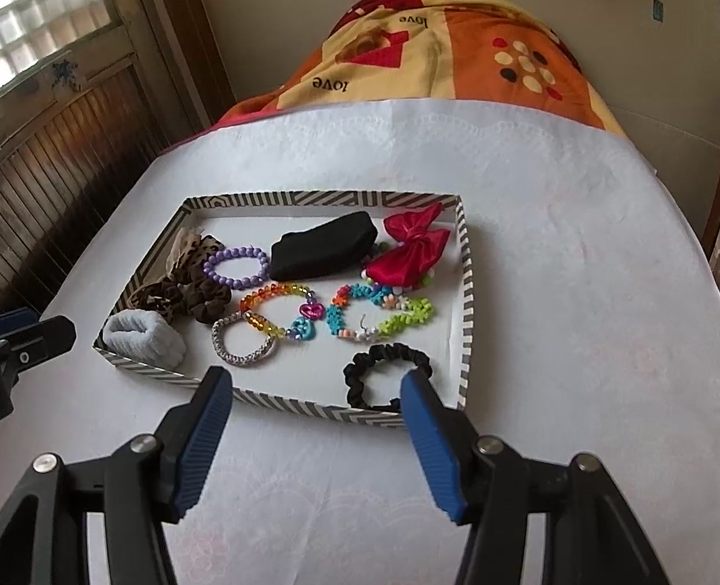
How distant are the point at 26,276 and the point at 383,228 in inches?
22.57

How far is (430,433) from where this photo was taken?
8.9 centimetres

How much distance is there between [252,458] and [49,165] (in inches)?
22.80

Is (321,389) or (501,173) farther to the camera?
(501,173)

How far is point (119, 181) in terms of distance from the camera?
0.560 m

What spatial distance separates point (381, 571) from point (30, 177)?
0.688 metres

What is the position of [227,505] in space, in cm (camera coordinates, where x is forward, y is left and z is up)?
(21.2, 9.2, -15.8)

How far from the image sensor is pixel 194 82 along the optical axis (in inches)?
26.04

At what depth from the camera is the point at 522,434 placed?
22.9 cm

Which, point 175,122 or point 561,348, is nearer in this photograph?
point 561,348

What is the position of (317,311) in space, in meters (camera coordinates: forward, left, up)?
(0.312, 0.038, -0.017)

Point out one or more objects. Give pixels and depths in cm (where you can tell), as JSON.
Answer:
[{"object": "purple bead bracelet", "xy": [237, 265]}, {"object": "red bow", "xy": [410, 248], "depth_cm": 31.3}, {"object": "striped tray", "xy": [318, 199], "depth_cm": 37.6}, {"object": "pale blue scrunchie", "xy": [145, 340], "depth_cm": 25.2}, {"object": "black scrunchie", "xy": [387, 372], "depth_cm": 27.2}]

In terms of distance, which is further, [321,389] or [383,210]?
[383,210]

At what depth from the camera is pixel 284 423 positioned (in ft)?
0.827

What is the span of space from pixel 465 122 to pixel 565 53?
1.126 ft

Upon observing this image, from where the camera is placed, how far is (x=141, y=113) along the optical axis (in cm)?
56.8

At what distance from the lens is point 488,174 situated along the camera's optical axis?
0.380 meters

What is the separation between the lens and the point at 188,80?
0.649 metres
